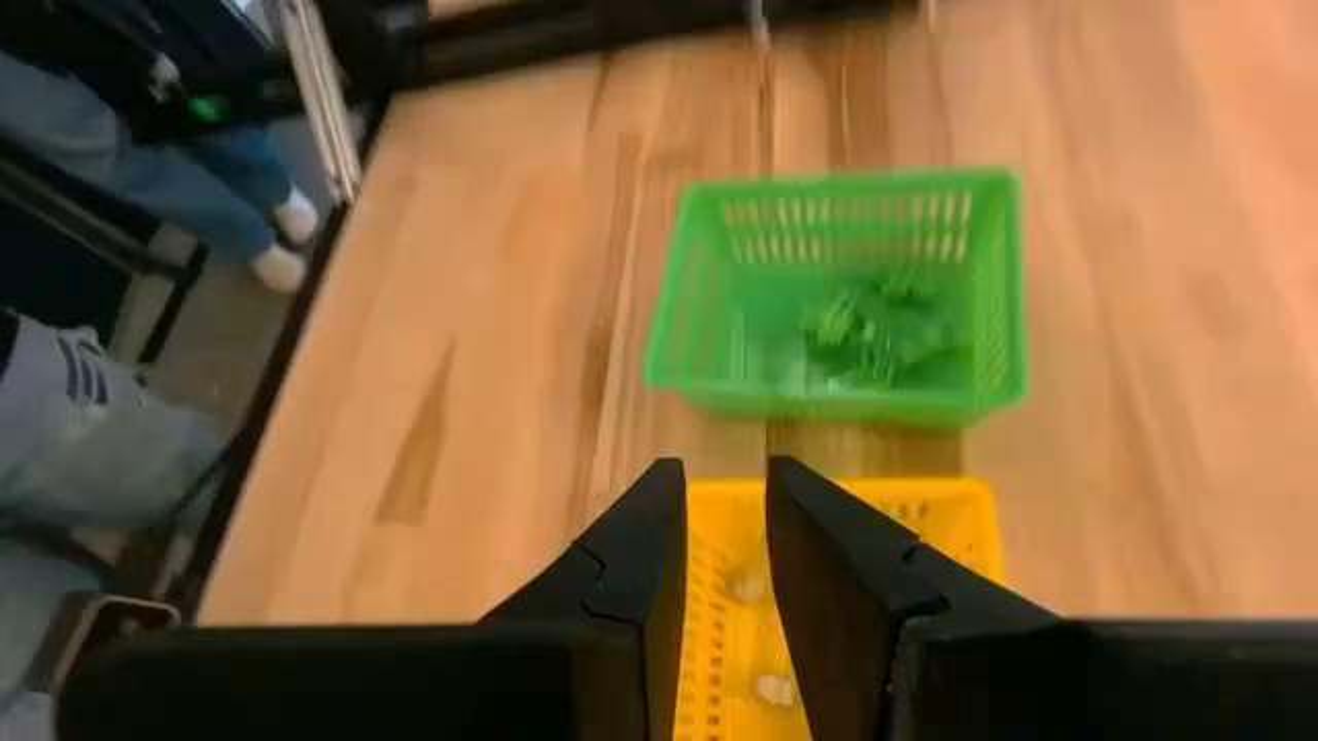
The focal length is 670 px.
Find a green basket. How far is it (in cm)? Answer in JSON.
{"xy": [779, 239], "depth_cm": 34.3}
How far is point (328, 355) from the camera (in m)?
0.43
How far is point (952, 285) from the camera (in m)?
0.32
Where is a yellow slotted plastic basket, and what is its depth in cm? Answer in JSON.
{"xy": [734, 645], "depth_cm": 27.9}
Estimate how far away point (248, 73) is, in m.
0.59
